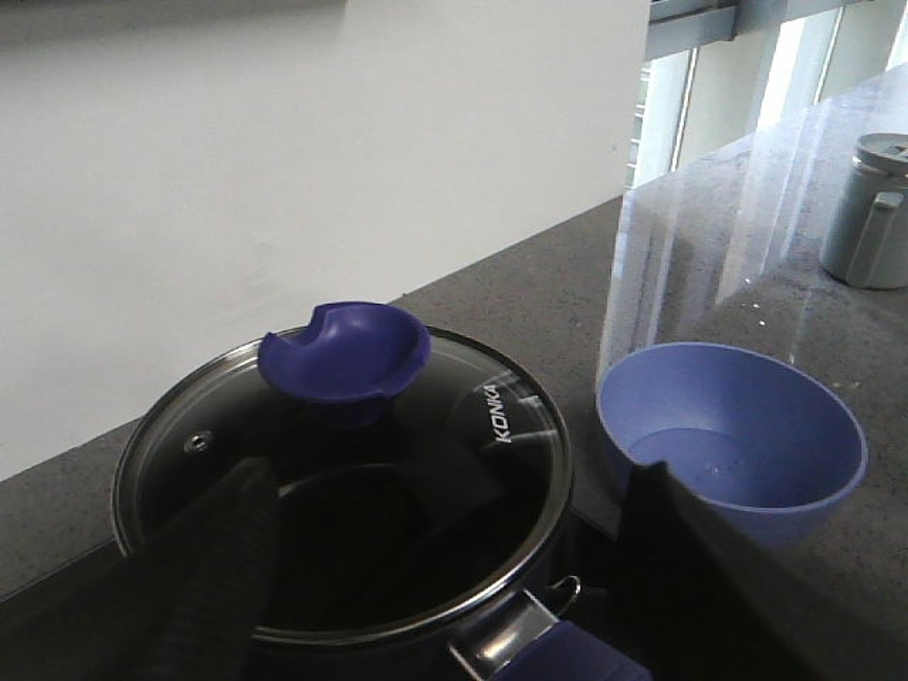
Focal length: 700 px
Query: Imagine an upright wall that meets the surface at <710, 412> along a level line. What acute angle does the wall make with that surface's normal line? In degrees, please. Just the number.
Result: 65
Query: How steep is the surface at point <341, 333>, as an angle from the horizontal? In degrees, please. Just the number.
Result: 25
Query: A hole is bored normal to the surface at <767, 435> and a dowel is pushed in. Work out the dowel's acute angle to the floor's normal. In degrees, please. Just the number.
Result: 62
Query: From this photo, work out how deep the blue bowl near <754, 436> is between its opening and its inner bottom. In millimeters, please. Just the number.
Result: 59
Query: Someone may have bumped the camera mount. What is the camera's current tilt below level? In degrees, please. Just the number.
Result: 35
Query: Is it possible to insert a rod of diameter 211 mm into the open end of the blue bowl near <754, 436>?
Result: nope
